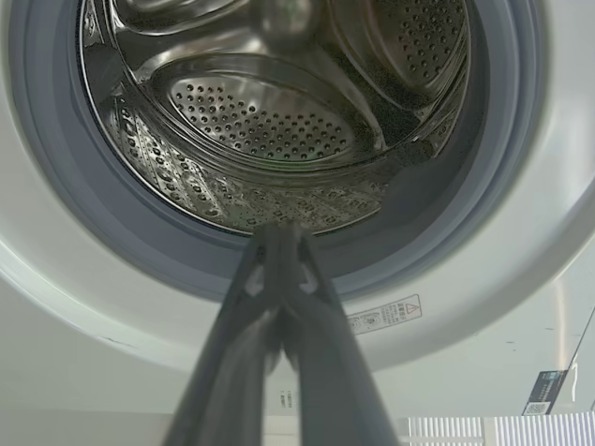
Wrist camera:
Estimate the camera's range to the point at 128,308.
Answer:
41.6 cm
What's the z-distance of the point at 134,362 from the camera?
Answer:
42.4 cm
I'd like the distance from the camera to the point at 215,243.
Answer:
43.1 cm
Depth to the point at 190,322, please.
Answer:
42.4 cm
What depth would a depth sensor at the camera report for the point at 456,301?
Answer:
39.1 cm
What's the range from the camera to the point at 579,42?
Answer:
27.0 cm
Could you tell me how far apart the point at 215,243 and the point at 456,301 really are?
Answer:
21.8 cm
